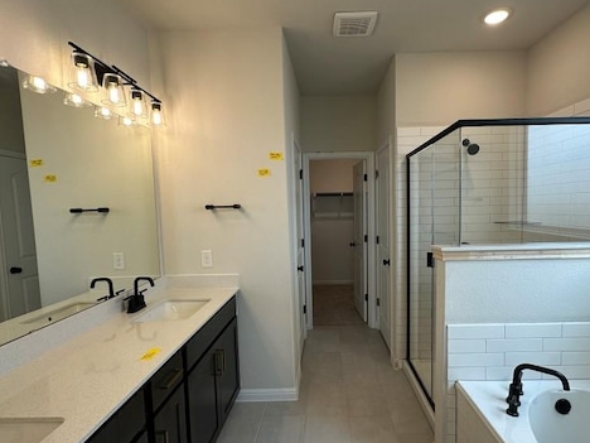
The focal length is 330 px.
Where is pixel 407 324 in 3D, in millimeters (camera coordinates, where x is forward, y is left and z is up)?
(2896, -1053, -955)

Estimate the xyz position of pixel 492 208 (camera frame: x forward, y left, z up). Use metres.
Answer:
(2.29, -1.47, 0.09)

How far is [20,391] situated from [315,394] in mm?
1923

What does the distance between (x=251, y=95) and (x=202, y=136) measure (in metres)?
0.46

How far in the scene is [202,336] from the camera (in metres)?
1.84

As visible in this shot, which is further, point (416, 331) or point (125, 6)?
point (416, 331)

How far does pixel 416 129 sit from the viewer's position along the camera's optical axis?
275 cm

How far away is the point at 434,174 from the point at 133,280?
2.29m

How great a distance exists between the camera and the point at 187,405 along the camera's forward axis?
63.8 inches

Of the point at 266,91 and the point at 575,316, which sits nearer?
the point at 575,316

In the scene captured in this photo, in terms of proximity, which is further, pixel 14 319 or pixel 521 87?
pixel 521 87

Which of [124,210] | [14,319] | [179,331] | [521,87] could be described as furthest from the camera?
[521,87]

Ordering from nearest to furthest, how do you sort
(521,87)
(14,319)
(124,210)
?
1. (14,319)
2. (124,210)
3. (521,87)

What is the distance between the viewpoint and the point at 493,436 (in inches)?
51.3

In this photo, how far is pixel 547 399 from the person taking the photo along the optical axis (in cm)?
151

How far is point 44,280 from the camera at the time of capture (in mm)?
1581

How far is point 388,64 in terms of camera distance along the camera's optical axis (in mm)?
2963

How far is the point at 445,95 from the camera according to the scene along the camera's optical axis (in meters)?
2.73

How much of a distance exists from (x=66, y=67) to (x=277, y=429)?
7.97ft

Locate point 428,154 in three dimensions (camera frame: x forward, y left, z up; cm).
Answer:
(252, -107, 53)

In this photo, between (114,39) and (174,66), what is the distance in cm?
42

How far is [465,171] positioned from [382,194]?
120 centimetres

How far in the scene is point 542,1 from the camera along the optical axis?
2.01 m
